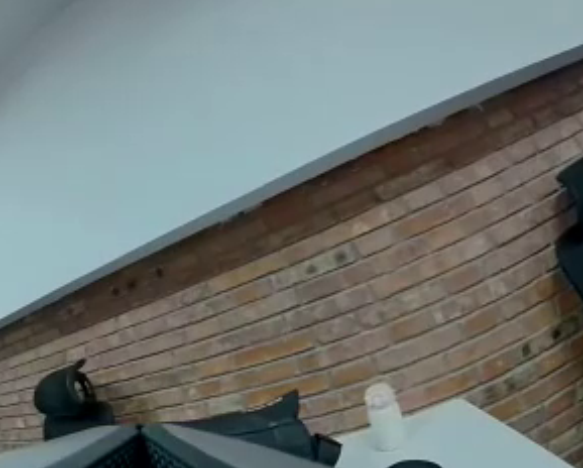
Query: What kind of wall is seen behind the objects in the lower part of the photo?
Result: A brick wall
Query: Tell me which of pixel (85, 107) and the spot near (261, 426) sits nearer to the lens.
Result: spot near (261, 426)
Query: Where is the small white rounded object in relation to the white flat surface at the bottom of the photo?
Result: The small white object is on the white flat surface.
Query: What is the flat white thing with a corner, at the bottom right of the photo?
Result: A white tabletop
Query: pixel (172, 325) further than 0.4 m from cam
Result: Yes
